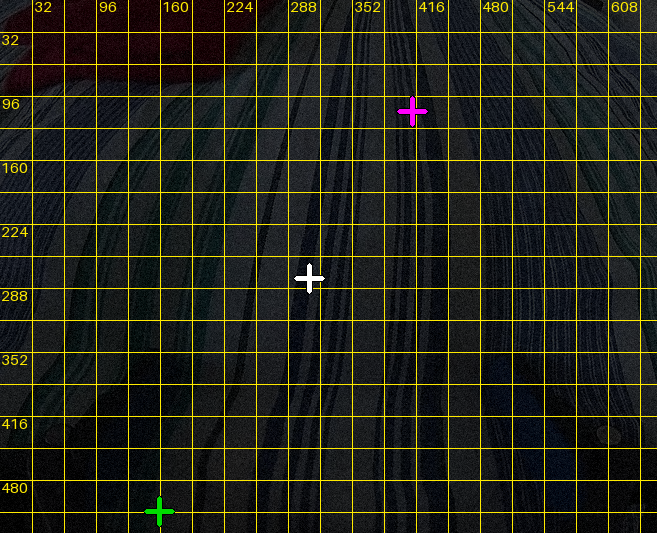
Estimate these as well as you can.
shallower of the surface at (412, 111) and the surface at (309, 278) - the surface at (309, 278)
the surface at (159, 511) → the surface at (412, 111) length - 16cm
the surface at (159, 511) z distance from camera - 7cm
